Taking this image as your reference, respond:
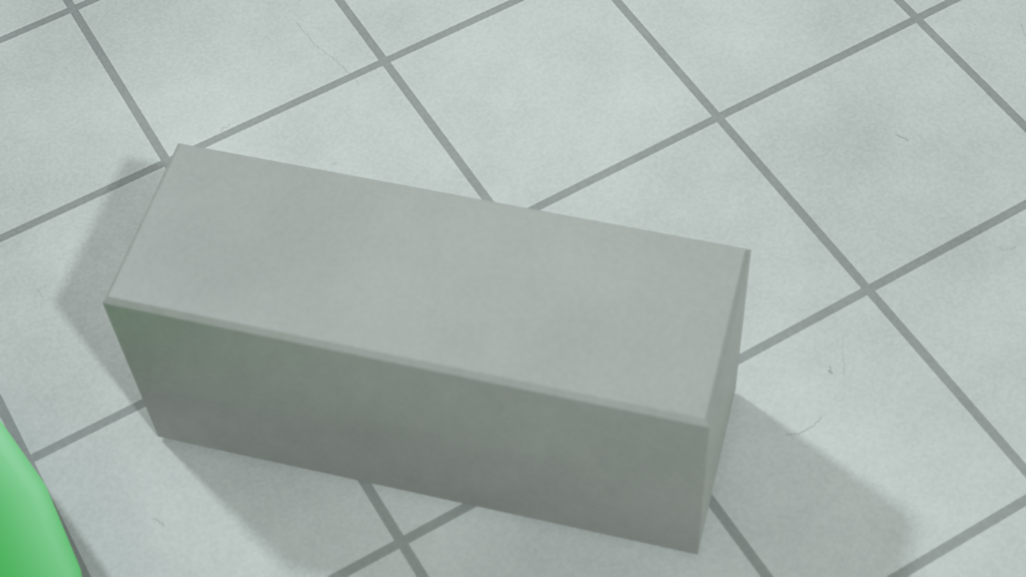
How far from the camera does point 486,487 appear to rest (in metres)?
0.29

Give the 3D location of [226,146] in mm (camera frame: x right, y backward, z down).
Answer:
(-56, -347, -28)

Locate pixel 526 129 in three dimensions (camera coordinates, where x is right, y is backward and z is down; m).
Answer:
(0.003, -0.346, -0.031)

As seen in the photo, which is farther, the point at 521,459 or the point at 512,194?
the point at 512,194

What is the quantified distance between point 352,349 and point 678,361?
4.9cm

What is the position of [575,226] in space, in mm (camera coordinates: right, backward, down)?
(10, -279, -10)

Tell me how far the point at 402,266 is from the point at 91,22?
126mm

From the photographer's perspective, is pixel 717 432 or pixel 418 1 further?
pixel 418 1

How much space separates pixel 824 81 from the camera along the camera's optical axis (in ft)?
1.15

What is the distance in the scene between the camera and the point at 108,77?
358 millimetres

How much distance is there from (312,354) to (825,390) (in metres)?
0.09

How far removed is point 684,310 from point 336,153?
0.331 ft

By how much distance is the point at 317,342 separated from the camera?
0.27m

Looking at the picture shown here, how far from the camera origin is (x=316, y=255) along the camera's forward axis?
278 mm

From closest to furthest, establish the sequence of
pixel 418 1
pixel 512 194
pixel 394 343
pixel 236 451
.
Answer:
pixel 394 343 < pixel 236 451 < pixel 512 194 < pixel 418 1

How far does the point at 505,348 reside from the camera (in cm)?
26.6

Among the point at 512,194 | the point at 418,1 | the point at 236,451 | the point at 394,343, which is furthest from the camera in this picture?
the point at 418,1

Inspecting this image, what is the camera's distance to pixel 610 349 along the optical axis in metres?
0.27

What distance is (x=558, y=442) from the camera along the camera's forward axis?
0.27 m

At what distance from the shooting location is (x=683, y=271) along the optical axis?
0.27m

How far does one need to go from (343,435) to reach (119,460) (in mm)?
44
